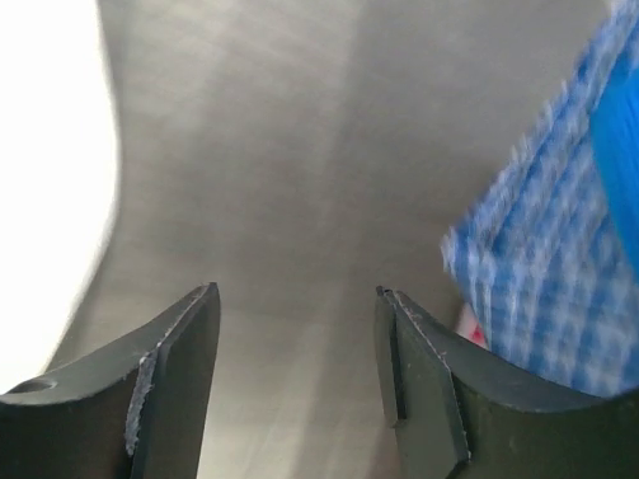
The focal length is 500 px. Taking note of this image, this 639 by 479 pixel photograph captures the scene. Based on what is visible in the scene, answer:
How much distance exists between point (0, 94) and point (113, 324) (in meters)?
0.069

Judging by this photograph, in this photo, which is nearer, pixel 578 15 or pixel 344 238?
pixel 344 238

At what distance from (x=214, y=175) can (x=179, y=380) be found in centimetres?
7.5

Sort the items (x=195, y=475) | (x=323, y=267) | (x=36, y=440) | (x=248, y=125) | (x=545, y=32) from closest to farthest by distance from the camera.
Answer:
(x=36, y=440)
(x=195, y=475)
(x=248, y=125)
(x=323, y=267)
(x=545, y=32)

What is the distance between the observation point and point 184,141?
15.1 centimetres

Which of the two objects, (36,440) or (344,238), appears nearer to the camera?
(36,440)

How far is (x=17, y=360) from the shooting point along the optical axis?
0.134 m

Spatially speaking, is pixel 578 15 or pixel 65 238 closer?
pixel 65 238

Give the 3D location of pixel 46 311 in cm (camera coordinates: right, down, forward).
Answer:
(-7.6, 2.0, 13.6)

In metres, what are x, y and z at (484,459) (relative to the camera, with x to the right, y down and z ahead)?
(0.022, 0.029, 0.065)

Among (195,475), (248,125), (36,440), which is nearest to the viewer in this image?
(36,440)

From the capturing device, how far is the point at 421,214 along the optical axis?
0.209 m

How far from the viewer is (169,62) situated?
145 mm

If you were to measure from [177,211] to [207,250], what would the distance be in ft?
0.053

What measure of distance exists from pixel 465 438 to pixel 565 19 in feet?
0.784

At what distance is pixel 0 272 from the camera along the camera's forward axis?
129 mm

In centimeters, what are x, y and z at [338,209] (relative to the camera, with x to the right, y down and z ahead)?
(0.7, -1.1, 18.6)

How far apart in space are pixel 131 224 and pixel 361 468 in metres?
0.142

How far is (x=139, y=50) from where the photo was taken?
0.459 feet

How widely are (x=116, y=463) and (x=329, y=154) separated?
0.131m

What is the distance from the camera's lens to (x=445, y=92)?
20.7 centimetres

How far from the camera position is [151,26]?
0.462ft

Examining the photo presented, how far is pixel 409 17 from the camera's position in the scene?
0.191 meters
